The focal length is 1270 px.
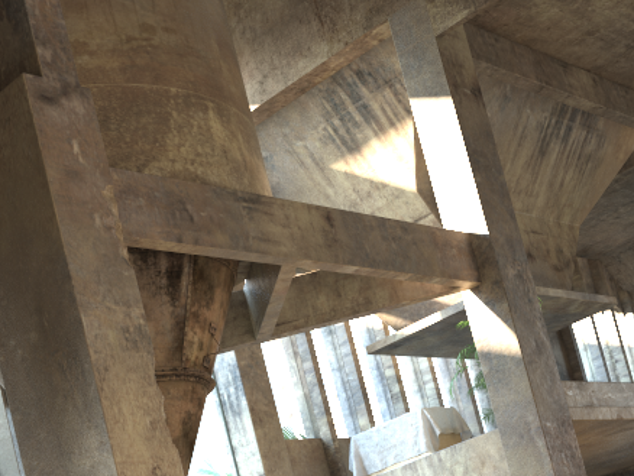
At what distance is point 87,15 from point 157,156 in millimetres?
1469

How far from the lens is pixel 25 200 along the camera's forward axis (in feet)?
33.5

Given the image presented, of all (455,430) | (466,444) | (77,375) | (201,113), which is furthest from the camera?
(455,430)

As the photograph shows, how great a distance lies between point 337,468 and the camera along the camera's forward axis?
18.8 metres

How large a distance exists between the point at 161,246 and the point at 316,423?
7.73 metres

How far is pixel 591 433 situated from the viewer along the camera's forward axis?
1682 centimetres

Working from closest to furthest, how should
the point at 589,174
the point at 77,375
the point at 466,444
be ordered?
the point at 77,375, the point at 466,444, the point at 589,174

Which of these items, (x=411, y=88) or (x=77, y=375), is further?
(x=411, y=88)

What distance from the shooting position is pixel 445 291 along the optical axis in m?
15.6

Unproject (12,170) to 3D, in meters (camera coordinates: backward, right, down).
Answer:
(-10.36, -2.32, -0.48)

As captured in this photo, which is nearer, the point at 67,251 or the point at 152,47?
the point at 67,251

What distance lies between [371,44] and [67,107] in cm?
768

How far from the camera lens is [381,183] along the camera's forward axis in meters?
18.6

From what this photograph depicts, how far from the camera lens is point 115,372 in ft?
31.8

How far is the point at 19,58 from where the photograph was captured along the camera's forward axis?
10.7 metres

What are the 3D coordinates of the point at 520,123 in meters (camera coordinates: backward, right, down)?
(-19.60, 3.04, -1.67)

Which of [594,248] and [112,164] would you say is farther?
[594,248]

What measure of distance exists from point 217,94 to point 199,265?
1.71 m

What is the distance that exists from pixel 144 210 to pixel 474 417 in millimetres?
11319

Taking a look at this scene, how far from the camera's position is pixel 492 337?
15.4 meters

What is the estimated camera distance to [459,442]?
1767 centimetres

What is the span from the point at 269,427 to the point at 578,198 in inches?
266

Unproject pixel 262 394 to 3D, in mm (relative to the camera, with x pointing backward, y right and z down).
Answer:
(-18444, -795, 2219)
